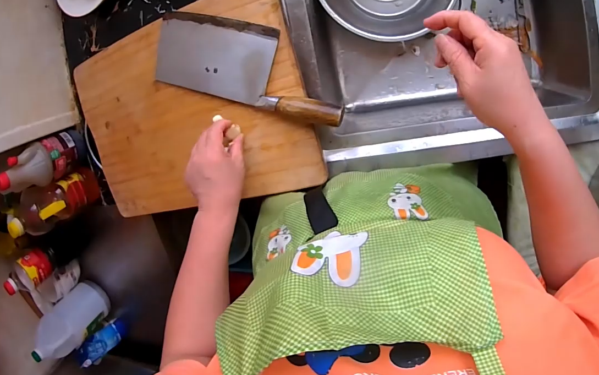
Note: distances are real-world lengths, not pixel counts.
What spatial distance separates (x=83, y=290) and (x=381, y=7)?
97.9 cm

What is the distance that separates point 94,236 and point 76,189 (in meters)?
0.231

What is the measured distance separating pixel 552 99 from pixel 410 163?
360 millimetres

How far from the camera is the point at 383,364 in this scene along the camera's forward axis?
0.201 metres

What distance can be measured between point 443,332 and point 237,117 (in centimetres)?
39.4

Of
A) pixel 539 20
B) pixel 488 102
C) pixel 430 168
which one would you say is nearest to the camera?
pixel 488 102

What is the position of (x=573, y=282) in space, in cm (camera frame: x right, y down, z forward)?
(25.3, 9.8, 23.2)

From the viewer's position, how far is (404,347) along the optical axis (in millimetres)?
210

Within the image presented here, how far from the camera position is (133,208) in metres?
0.610

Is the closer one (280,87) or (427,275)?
(427,275)

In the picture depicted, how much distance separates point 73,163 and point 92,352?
541 millimetres

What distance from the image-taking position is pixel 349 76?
2.145 feet

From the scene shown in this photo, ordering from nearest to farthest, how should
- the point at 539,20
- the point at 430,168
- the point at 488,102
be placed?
the point at 488,102 < the point at 430,168 < the point at 539,20

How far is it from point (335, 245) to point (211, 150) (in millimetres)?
212

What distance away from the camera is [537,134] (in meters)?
0.218

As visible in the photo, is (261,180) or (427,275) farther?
(261,180)

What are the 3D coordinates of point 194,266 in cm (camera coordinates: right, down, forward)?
(-13.1, 10.0, 40.3)

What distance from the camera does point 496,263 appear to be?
0.239 meters

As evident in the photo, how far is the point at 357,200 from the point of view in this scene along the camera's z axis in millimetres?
391

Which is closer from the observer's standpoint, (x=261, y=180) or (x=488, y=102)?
(x=488, y=102)

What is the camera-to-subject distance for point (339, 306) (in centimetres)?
22.5

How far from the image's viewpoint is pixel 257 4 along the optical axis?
16.43 inches

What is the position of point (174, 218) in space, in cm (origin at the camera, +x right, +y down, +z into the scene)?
(-27.0, 7.0, 70.0)
